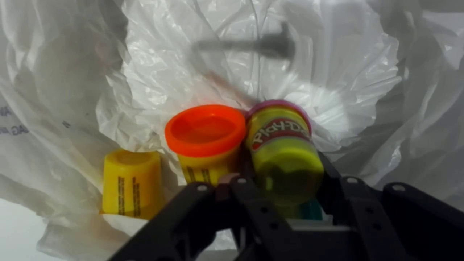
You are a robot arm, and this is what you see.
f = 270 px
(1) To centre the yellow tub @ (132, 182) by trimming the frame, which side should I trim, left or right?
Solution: Right.
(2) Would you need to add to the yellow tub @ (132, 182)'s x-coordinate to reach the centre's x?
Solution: Yes.
